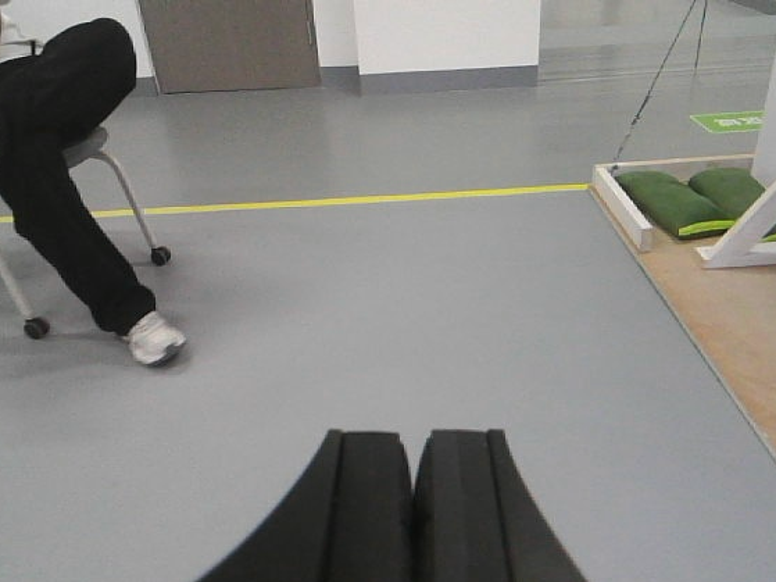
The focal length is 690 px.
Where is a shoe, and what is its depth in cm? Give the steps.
Position in the image: (154, 341)
Endpoints: (136, 324), (170, 357)
Span in the image = √((170 − 136)² + (357 − 324)²) = 47 px
True span ≈ 12.1 cm
Distance from the camera = focal length × true span / span in the image = 690 × 12.1 / 47 = 177.6 cm
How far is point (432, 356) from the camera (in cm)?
167.7
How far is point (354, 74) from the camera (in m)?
3.967
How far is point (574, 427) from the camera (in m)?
1.433
